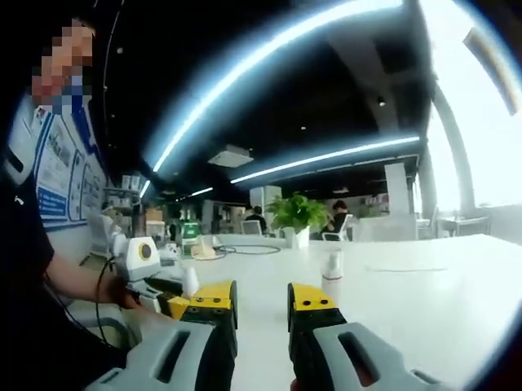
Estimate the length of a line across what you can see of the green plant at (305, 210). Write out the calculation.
True size ~ 29.5 cm
Endpoints: (274, 218), (324, 206)
Apparent size = sqrt((324 - 274)**2 + (218 - 206)**2) = 51 px
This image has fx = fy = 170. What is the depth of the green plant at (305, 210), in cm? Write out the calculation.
Distance = focal length * true size / apparent size = 170 * 29.5 / 51 = 98.3 cm
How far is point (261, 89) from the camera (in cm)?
219.6
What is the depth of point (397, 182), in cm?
407.5
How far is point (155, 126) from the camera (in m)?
2.687
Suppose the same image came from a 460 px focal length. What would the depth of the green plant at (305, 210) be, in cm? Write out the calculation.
Distance = focal length * true size / apparent size = 460 * 29.5 / 51 = 266.1 cm
